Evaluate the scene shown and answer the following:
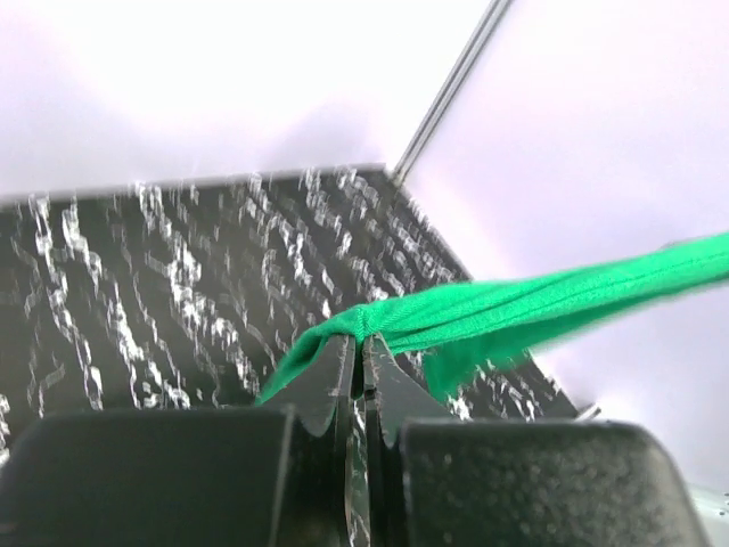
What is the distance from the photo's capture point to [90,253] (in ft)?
2.284

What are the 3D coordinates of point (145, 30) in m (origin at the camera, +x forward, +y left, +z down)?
(0.604, 0.304, -0.341)

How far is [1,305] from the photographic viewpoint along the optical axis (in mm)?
598

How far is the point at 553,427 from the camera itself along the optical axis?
0.033 metres

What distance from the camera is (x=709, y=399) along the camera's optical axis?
77.5 cm

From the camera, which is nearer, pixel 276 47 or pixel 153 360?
pixel 153 360

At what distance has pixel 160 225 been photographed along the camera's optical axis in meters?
0.783

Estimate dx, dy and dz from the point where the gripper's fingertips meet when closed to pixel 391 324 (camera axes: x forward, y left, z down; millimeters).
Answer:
(-18, -9, -6)

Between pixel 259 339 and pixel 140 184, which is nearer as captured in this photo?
pixel 259 339

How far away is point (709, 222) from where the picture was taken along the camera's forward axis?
728 mm

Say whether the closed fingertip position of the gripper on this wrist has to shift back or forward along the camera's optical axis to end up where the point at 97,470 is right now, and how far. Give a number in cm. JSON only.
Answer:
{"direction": "back", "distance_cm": 11.9}

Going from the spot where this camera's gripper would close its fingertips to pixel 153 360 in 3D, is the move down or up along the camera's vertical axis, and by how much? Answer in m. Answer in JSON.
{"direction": "down", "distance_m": 0.100}

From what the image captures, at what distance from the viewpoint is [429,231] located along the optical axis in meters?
1.078

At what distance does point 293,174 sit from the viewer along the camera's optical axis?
3.303ft

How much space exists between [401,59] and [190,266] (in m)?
0.585

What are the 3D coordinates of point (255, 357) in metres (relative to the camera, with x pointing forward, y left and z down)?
(0.699, 0.174, 0.125)

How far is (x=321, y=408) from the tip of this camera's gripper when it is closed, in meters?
0.072

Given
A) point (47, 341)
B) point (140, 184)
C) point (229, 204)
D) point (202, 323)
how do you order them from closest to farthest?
point (47, 341) → point (202, 323) → point (140, 184) → point (229, 204)

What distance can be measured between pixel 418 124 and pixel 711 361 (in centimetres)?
78.7

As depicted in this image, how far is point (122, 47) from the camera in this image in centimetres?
60.6

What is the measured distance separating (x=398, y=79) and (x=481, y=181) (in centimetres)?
29.7

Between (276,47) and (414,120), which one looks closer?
(276,47)

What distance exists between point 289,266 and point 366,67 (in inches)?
16.49

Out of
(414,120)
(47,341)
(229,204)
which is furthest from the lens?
(414,120)

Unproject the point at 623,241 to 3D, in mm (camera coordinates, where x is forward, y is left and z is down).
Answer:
(831, -485, -69)

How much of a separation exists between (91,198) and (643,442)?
35.11 inches

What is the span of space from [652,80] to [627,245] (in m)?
0.287
